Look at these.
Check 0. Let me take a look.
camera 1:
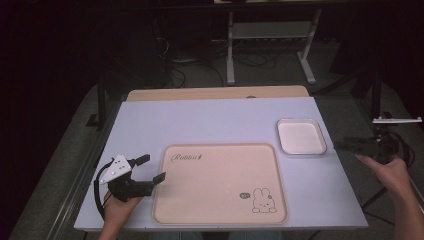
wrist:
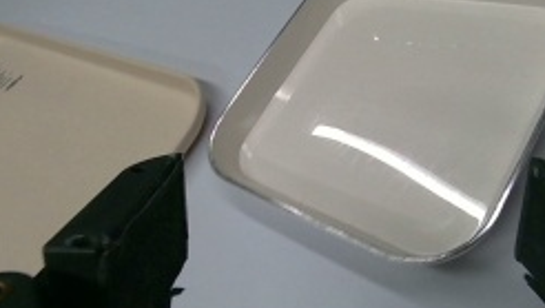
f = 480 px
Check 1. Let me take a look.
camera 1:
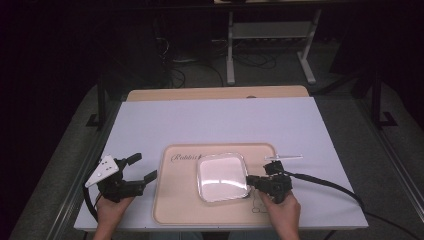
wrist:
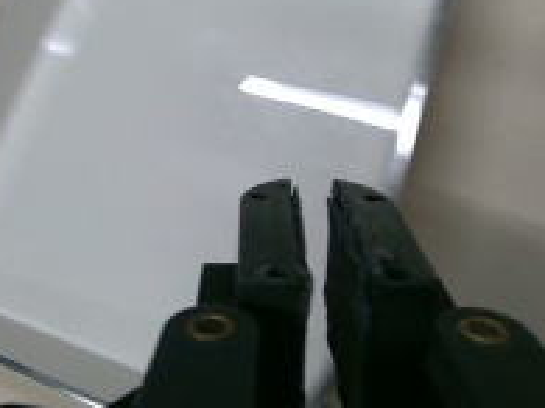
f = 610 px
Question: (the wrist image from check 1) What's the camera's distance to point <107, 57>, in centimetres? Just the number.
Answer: 18.9

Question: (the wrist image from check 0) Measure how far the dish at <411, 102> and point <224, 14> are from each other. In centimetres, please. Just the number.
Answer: 17.2

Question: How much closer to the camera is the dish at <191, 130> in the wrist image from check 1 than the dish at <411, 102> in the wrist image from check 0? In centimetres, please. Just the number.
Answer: 5.7

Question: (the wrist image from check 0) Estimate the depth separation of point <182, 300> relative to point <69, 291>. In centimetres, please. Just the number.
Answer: 16.4

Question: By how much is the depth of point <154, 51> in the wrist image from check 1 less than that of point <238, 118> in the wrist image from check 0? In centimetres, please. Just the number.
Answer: 8.1

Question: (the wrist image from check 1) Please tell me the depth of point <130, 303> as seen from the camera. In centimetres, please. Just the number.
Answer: 15.6

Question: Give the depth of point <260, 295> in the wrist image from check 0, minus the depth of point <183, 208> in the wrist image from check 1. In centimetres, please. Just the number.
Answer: 5.1

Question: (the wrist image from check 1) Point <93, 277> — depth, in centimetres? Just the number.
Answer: 16.3

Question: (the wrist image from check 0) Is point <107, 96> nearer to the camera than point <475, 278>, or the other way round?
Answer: point <475, 278>

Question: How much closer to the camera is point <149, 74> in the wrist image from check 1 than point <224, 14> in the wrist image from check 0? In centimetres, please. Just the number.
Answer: 16.3

